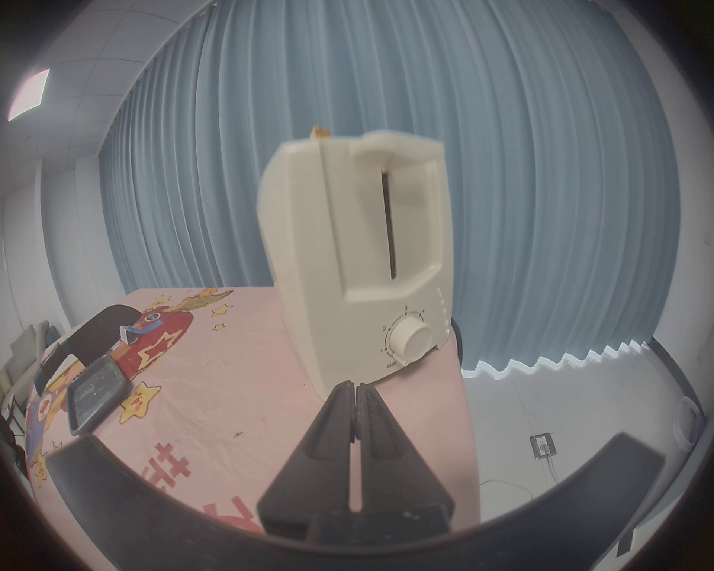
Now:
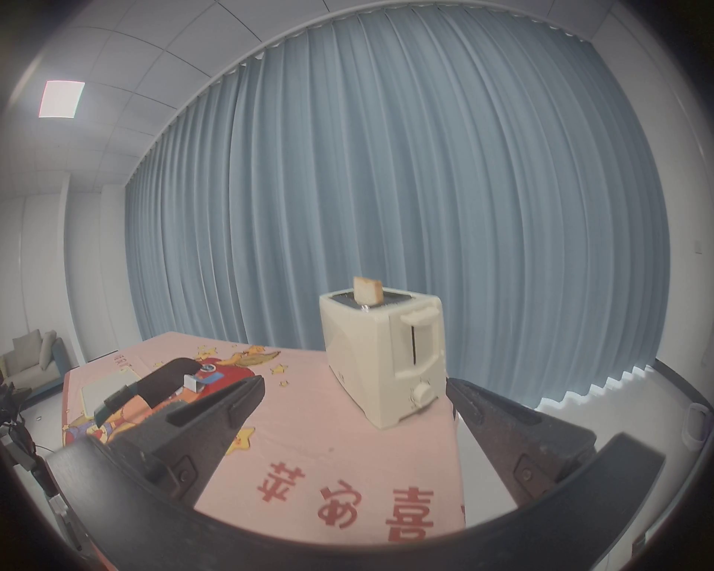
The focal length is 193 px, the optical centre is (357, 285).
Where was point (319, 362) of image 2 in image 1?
[269, 298]
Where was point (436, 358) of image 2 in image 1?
[436, 269]
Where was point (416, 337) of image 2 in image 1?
[394, 215]
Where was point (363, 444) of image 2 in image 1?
[291, 432]
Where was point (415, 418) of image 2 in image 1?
[394, 383]
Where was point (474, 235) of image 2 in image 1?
[477, 162]
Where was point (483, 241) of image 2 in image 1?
[488, 171]
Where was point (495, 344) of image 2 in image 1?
[496, 292]
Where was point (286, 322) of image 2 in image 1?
[263, 267]
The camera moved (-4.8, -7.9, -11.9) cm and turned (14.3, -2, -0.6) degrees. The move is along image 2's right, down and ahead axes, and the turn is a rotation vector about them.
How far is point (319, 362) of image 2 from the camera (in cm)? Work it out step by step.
Same point in image 1: (269, 298)
Lens distortion: small
Corrected for the turn = (269, 298) rotated by (-14.3, 2, 0.6) degrees = (273, 347)
Shift in x = 273 - 319 = -46 px
Pixels from centre = 273 - 357 = -84 px
Depth = (focal length · move right - pixels from centre · move ahead) / shift = (193 · (-4.8) - (-84) · (-11.9)) / (-46) = (-926.4 - 999.6) / (-46) = -1926 / (-46) = 41.9 cm
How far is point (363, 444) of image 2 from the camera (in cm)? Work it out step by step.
Same point in image 1: (291, 432)
Lens distortion: too large to triangulate
Estimated depth ≈ 19.7 cm
